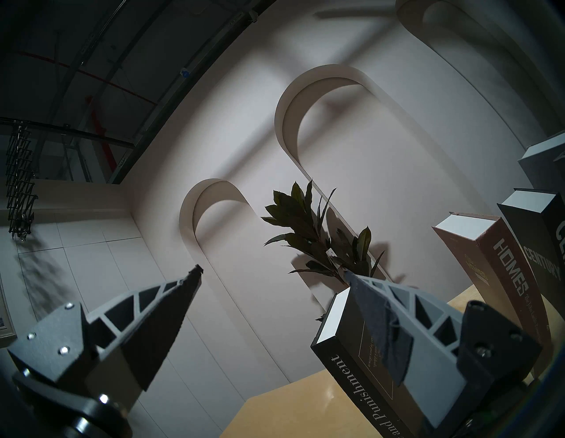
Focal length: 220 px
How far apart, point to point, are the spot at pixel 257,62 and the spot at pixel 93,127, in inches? 132.4 inches
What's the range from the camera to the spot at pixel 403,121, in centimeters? 142.7 centimeters
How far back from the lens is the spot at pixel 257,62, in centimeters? 168.4 centimeters
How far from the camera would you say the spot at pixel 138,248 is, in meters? 2.050 meters
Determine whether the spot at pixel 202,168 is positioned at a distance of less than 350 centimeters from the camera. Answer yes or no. Yes
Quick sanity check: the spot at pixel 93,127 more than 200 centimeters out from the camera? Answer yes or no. Yes
